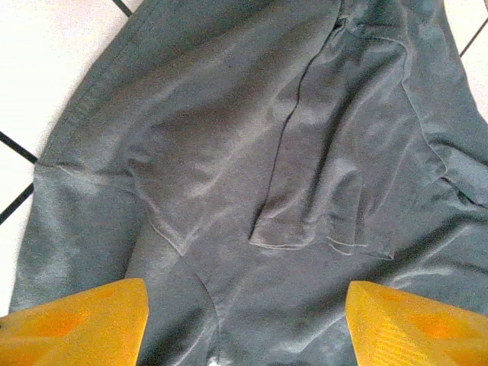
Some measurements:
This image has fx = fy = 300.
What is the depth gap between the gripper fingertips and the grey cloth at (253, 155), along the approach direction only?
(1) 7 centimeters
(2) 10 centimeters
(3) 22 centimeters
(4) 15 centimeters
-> (4)
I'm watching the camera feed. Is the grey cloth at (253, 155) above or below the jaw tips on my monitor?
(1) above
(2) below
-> (1)
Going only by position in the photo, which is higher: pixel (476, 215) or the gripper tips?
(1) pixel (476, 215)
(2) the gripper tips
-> (1)
